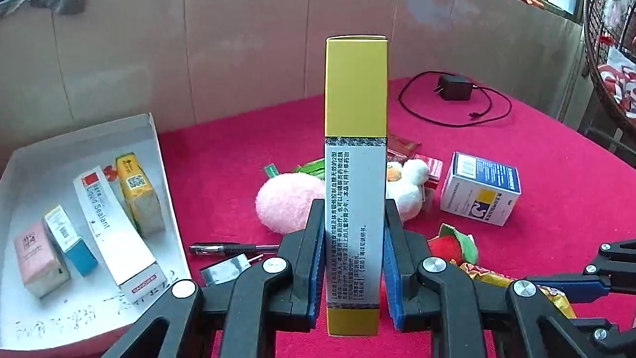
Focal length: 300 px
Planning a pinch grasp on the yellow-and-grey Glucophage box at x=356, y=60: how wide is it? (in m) 0.020 m
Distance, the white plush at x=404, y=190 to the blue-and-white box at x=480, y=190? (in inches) 3.7 in
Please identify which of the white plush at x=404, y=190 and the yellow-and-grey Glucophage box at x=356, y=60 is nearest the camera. the yellow-and-grey Glucophage box
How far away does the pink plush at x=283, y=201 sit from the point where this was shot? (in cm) 25.0 cm
